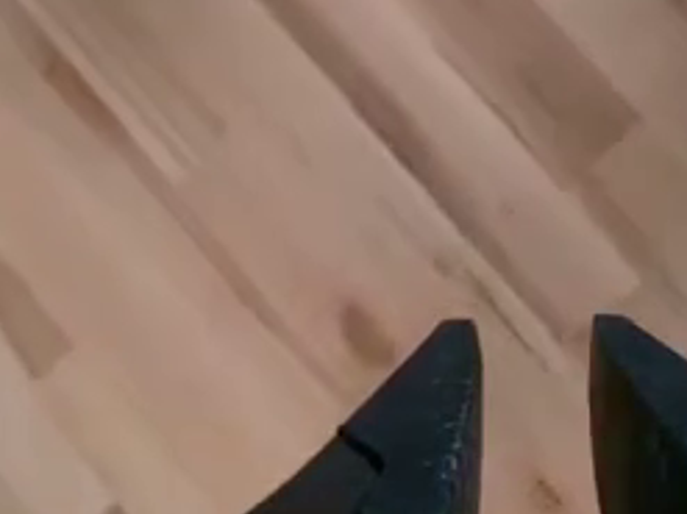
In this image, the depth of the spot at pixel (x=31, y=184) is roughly 17.8 inches.
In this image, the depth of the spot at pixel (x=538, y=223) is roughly 14.6 inches.
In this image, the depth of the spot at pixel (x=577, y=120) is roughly 14.1 inches.
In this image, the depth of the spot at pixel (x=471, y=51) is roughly 14.5 inches.
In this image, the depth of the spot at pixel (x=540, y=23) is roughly 14.1 inches.
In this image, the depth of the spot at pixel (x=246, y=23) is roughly 15.8 inches.
